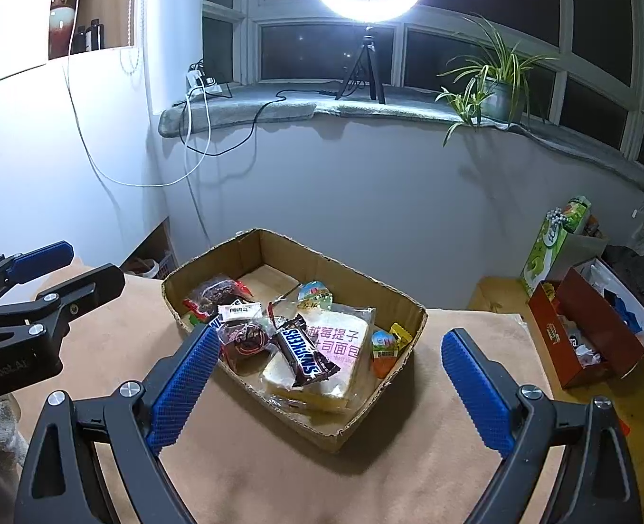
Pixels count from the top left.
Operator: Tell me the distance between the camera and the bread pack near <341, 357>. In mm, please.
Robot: Roughly 263 millimetres
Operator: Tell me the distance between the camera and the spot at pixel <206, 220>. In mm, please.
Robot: Roughly 809 millimetres
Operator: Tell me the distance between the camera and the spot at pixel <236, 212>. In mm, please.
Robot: Roughly 779 millimetres
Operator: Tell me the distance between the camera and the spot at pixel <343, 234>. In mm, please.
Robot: Roughly 770 millimetres
